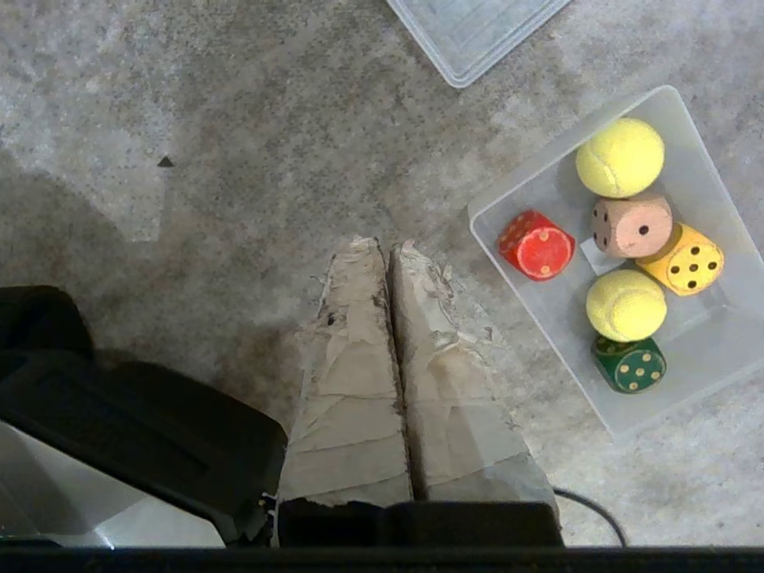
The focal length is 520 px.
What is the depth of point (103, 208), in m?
0.493
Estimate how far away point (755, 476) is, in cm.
57.6
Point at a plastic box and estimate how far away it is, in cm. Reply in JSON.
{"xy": [730, 334], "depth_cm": 47.5}
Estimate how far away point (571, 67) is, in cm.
43.3
